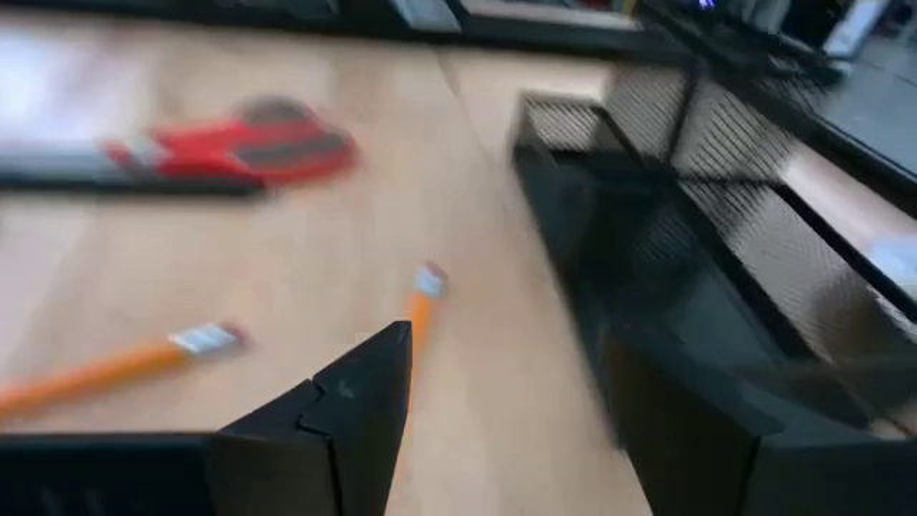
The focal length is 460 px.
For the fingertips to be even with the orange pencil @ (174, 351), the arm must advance 0.042 m.
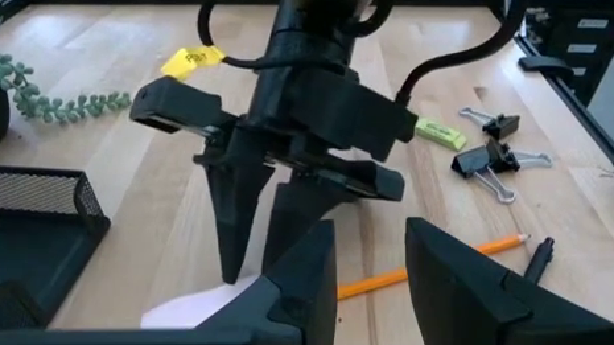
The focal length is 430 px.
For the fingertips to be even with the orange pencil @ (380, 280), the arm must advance 0.139 m.
